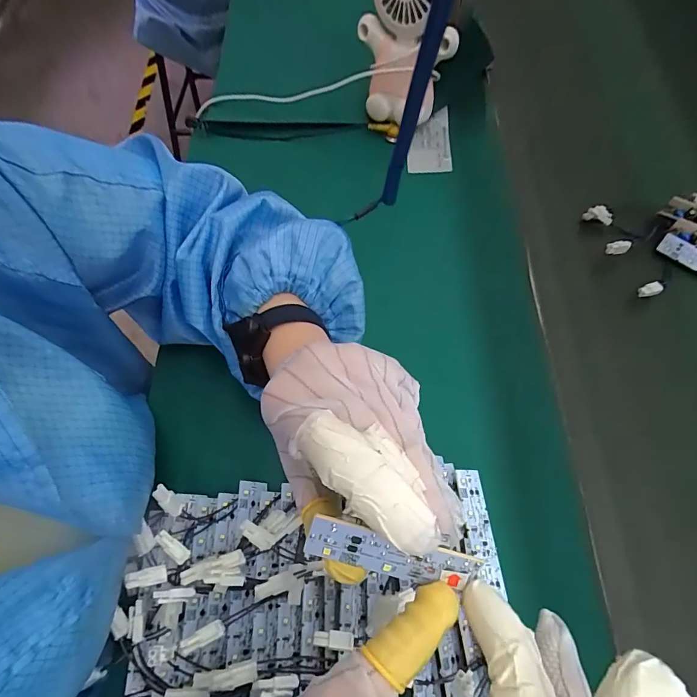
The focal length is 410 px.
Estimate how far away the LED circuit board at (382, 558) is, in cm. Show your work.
Edge pixels: (308, 532), (476, 577)
Real size ≈ 6.5 cm
Size in pixels = √((476 - 308)² + (577 - 532)²) = 174 px
Distance from the camera = focal length × real size / size in pixels = 410 × 6.5 / 174 = 15.3 cm
